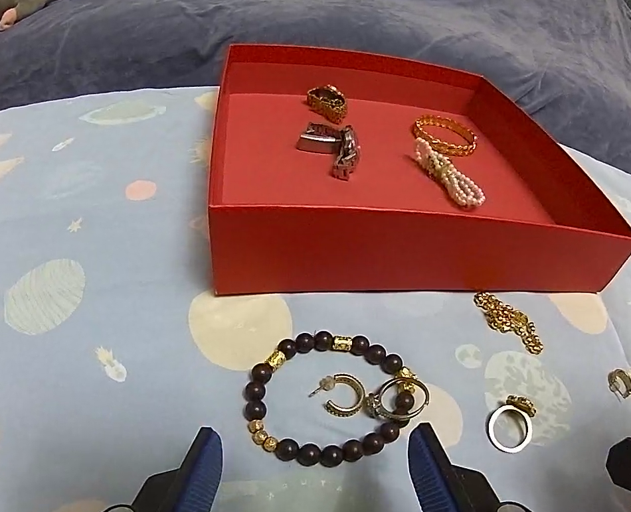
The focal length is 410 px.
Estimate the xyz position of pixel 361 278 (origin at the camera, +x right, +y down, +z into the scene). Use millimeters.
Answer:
(21, 10, 188)

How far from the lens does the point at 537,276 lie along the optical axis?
0.666 ft

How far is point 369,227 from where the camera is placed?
16.5 centimetres

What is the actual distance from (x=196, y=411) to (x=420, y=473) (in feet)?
0.283

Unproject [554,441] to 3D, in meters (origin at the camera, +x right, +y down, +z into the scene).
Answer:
(0.109, 0.079, 0.150)

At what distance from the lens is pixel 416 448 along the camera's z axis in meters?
0.104

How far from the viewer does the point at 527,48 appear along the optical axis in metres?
0.849

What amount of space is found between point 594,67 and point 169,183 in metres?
1.205

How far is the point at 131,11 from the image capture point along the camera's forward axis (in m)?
0.682

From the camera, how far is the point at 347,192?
0.254 metres

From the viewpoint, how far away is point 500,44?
2.573 ft

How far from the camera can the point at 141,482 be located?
119 mm

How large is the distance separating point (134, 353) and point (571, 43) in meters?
1.369

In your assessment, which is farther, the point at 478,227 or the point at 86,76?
the point at 86,76

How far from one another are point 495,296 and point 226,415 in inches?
5.93

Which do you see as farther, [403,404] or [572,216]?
[572,216]

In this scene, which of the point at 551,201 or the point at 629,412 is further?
the point at 551,201

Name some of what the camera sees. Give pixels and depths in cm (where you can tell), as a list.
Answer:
- gold ring (327, 101)
- gold bangle (445, 134)
- gold chain (508, 320)
- blue-covered sofa (315, 2): 74.6 cm
- dark bead bracelet (315, 453)
- red tray (408, 251): 17.8 cm
